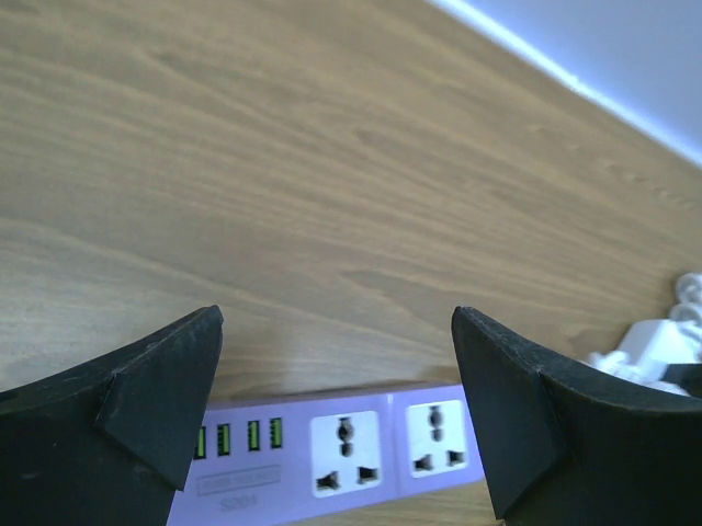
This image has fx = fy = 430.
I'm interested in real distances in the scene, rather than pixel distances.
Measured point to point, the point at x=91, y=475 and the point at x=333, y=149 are 8.6 in apart.
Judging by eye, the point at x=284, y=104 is 10.0 in from the camera.
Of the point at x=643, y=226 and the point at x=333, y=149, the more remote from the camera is the point at x=643, y=226.
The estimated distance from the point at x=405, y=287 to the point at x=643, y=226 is 10.8 in.
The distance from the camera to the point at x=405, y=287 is 10.4 in.
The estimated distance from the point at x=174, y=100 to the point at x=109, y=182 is 2.3 in.
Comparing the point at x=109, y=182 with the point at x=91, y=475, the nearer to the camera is the point at x=91, y=475.
